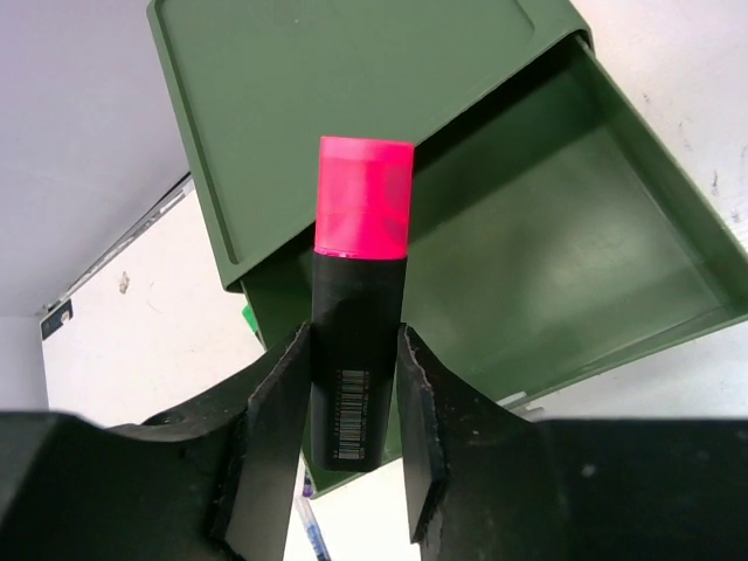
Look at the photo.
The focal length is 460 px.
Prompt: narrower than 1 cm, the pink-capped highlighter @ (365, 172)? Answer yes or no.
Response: no

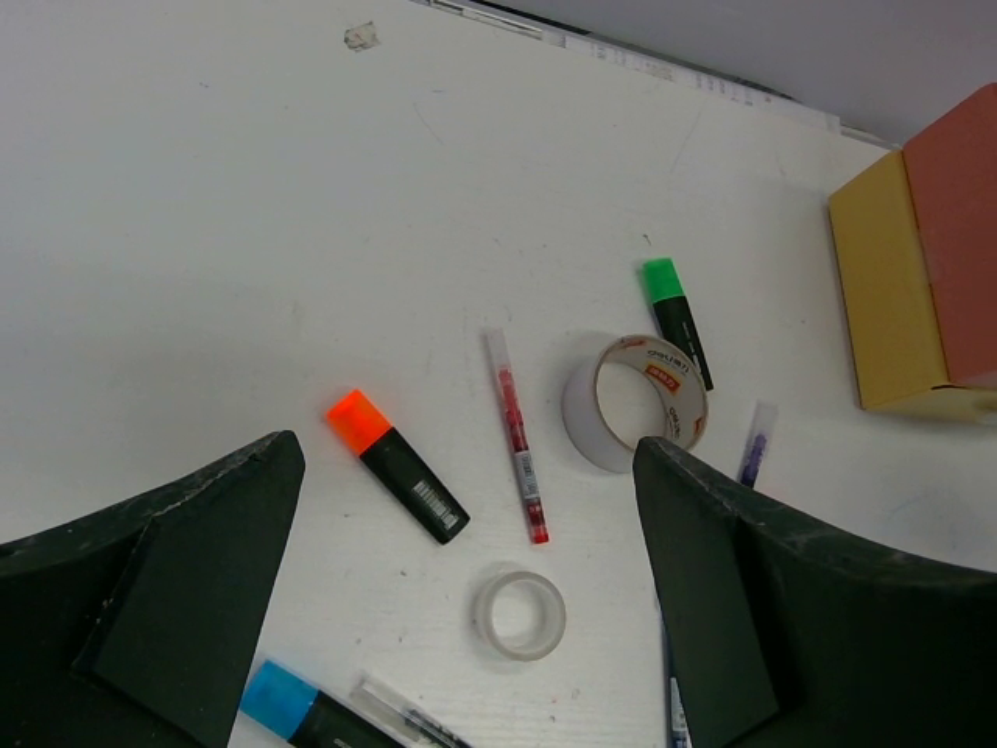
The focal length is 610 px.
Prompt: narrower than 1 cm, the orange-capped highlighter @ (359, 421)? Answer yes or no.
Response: no

